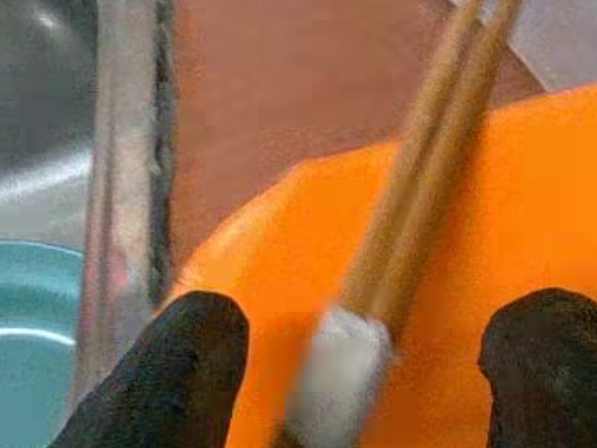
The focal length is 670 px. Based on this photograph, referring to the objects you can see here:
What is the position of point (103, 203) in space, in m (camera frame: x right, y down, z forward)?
(-0.074, -0.008, 0.256)

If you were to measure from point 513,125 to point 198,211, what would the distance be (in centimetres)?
13.0

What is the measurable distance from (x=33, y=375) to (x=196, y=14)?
20.7cm

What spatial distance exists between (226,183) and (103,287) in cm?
5.7

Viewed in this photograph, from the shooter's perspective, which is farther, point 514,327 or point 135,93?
point 135,93

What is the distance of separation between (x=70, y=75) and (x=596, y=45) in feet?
1.024

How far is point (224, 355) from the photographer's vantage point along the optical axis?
0.295ft

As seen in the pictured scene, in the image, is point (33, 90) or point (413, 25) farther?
point (33, 90)

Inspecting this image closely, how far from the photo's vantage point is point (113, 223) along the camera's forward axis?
24.7cm

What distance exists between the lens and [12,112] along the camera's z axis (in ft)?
1.484

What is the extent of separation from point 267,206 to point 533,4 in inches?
5.26

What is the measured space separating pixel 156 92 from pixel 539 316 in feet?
0.746

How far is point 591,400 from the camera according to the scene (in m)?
0.071

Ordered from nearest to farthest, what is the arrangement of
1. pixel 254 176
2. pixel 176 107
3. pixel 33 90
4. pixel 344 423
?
pixel 344 423 → pixel 254 176 → pixel 176 107 → pixel 33 90

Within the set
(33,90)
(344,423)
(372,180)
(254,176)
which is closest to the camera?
(344,423)

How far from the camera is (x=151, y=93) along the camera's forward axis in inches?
11.32

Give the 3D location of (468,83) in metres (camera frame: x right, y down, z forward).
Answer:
(0.037, -0.030, 0.145)

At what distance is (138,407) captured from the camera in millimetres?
69

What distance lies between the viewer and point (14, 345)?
1.204ft

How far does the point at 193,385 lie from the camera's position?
76 millimetres

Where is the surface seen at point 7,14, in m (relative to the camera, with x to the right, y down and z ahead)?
(-0.173, -0.124, 0.402)

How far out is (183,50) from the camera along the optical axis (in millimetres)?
307
